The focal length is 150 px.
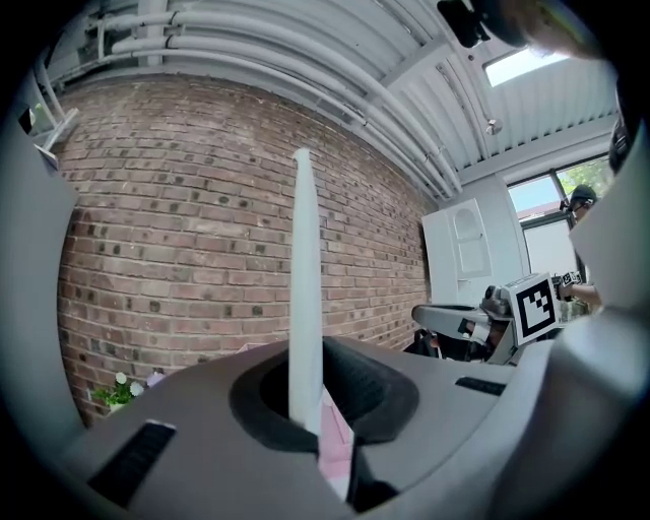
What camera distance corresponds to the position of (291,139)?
0.740 m

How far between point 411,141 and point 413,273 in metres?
1.240

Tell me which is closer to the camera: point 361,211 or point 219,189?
point 219,189

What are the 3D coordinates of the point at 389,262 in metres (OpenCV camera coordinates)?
(0.462, 0.012, 1.029)

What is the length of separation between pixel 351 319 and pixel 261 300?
47.1cm

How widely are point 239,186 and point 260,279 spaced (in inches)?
15.68

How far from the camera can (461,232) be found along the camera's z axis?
1090 millimetres

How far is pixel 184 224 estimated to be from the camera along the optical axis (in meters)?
0.426

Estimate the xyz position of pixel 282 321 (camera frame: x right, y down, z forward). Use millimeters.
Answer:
(-163, 242, 576)

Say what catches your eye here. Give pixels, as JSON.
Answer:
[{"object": "pink organizer", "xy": [335, 452]}, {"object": "notebook", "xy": [303, 285]}]

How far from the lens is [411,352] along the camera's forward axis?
75.0 centimetres

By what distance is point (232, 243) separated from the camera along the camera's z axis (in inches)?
20.37

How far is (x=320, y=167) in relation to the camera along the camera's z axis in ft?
2.688

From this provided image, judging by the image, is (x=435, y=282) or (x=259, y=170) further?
(x=435, y=282)

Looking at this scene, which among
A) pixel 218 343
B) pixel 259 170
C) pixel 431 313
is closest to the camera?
pixel 431 313

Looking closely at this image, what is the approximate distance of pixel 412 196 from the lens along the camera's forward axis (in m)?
1.532

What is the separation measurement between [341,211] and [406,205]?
0.937m

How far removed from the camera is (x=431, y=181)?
5.424 feet
